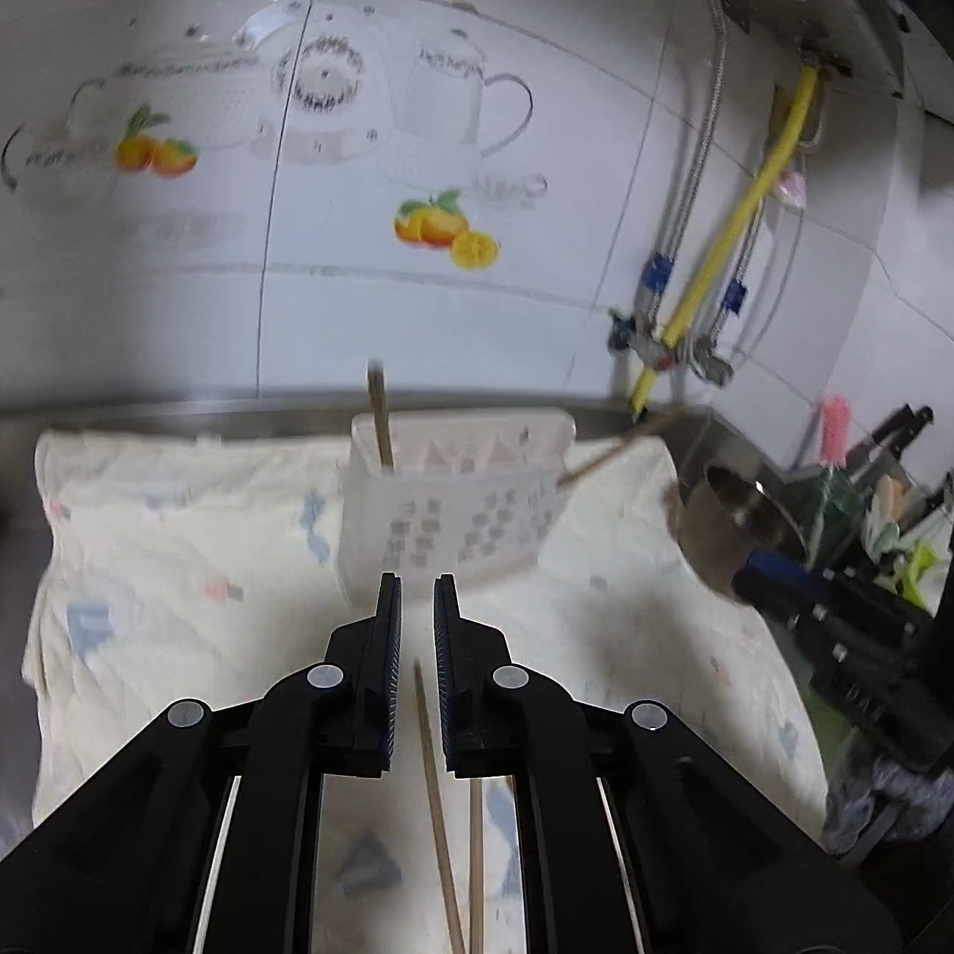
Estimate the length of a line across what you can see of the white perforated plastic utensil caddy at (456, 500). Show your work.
Physical span ≈ 13.8 cm
Opposite edges: (454, 411), (458, 580)
Span in the image = √((458 − 454)² + (580 − 411)²) = 169 px
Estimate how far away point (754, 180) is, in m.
0.367
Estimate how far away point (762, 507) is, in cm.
49.6
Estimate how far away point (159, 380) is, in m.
0.339
